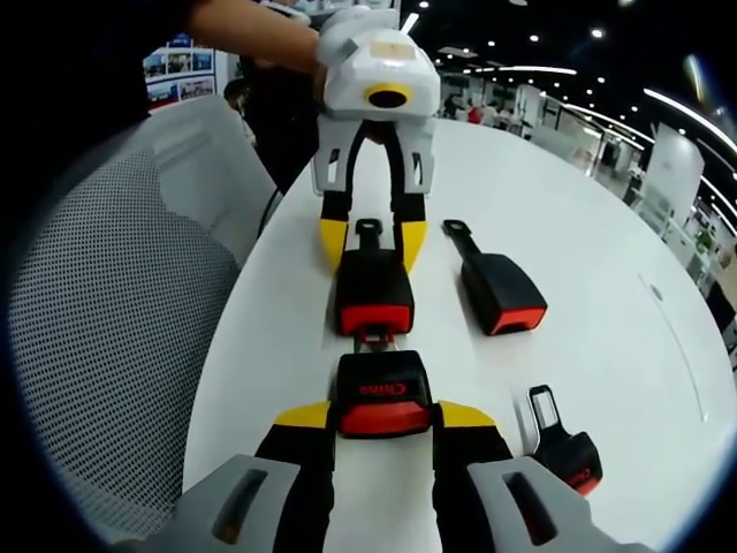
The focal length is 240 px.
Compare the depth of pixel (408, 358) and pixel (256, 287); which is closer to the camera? Pixel (408, 358)
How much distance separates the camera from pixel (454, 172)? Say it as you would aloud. Forty-three centimetres
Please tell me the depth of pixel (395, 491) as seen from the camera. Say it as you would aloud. Ten centimetres
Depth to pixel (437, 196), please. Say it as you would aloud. Thirty-four centimetres
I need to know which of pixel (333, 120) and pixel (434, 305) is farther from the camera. Pixel (434, 305)
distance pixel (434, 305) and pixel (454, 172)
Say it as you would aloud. Thirty-six centimetres
